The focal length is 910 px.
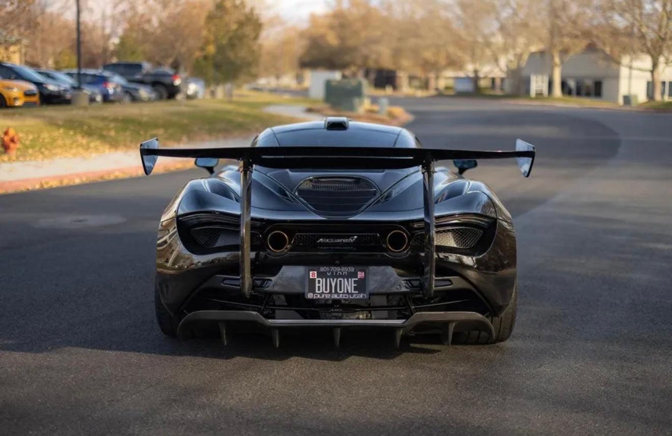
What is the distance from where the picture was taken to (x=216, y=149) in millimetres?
5344

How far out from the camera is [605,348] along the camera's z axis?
237 inches

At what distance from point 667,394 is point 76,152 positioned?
18795 millimetres

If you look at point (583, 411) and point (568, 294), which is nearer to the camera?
point (583, 411)

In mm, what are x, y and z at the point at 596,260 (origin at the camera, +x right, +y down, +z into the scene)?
(2625, 425, 9188)

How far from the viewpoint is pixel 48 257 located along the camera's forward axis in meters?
9.15

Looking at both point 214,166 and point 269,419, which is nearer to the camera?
point 269,419

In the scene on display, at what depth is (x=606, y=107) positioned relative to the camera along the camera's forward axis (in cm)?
6188

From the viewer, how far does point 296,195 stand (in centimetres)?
561

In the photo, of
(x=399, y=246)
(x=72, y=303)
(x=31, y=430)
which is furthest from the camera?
(x=72, y=303)

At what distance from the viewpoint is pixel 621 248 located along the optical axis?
9.88 m

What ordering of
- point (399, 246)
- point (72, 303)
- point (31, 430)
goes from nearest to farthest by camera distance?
1. point (31, 430)
2. point (399, 246)
3. point (72, 303)

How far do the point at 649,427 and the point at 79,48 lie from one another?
30.7m

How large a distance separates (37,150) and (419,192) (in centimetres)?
1702

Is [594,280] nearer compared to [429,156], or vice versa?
[429,156]

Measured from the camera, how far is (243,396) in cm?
496

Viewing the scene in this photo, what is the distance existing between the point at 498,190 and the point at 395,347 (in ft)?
31.8

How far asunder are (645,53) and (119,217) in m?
66.8

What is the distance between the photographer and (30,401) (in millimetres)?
4805

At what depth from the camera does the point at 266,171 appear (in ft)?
19.7

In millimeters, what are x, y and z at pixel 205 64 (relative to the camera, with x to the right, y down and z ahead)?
(-6394, -7503, 44719)

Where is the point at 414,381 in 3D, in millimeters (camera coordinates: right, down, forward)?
(454, 944, 5273)

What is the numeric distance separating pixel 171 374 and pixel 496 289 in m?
1.99
